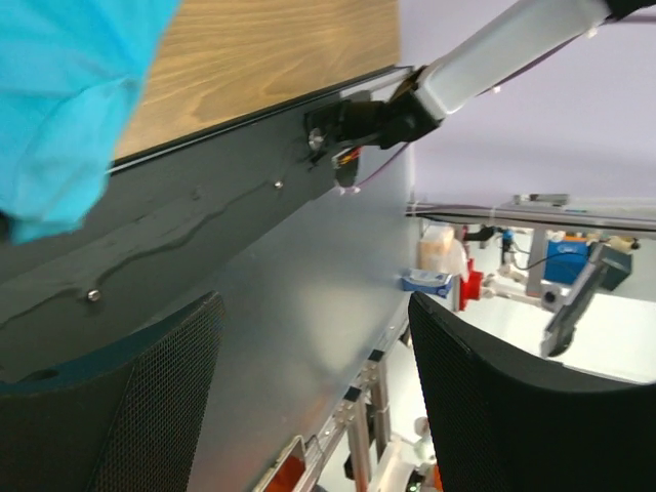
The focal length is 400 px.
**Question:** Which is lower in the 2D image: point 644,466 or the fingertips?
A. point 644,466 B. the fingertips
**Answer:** A. point 644,466

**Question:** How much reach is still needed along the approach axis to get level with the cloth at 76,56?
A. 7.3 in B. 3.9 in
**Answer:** A. 7.3 in

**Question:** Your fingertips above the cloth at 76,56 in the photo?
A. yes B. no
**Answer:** B. no

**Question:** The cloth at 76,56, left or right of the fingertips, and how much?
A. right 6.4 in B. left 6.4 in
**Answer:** B. left 6.4 in

